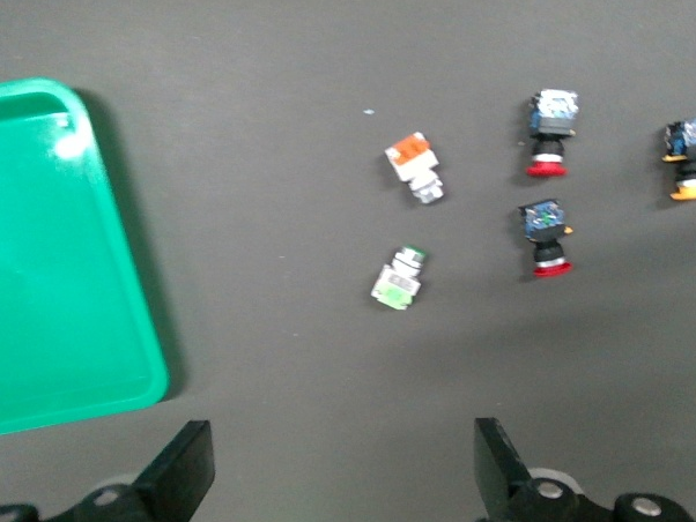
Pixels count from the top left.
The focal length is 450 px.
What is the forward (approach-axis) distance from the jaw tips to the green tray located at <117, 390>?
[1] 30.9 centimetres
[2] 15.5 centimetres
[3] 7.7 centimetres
[1] 30.9 centimetres
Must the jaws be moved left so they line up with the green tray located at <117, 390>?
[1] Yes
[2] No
[1] Yes
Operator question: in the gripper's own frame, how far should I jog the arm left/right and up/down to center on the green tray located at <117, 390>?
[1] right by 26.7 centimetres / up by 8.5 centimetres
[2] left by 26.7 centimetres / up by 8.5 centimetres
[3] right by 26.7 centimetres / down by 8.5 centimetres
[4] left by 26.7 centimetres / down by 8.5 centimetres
[4] left by 26.7 centimetres / down by 8.5 centimetres
